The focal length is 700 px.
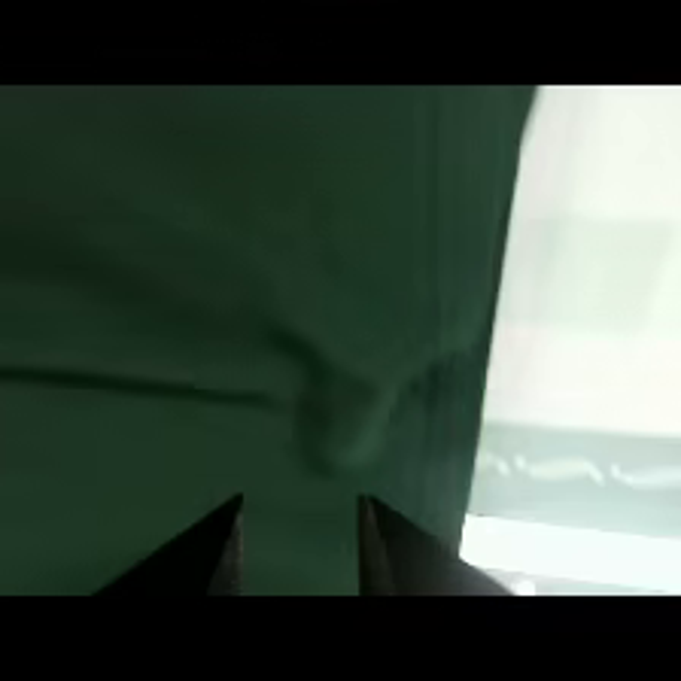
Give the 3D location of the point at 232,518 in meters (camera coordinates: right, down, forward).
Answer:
(-0.016, 0.035, 0.175)

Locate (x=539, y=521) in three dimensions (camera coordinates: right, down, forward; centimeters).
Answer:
(10.2, 5.9, 29.2)

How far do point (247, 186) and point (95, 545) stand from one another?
0.18 metres

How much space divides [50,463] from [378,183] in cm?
18.0

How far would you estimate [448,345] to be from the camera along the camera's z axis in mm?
260

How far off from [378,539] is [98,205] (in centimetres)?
15.7

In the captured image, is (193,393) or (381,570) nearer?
(381,570)

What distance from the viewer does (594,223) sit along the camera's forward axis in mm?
237

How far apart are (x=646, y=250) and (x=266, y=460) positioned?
162 millimetres

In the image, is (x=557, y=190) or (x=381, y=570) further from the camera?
(x=557, y=190)

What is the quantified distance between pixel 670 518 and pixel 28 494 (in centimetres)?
27.2

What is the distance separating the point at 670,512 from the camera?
284 mm

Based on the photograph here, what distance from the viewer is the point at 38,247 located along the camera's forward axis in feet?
0.84

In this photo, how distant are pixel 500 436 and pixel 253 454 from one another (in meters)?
0.10

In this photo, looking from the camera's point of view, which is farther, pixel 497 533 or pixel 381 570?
pixel 497 533

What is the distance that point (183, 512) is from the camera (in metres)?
0.31

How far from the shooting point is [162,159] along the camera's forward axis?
23.9 cm

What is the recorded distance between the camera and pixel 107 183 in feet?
0.80

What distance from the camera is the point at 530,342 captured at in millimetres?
257

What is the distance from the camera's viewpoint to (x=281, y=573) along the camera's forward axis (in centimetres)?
31.6

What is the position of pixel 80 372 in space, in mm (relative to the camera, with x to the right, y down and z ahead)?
(-86, -3, 279)
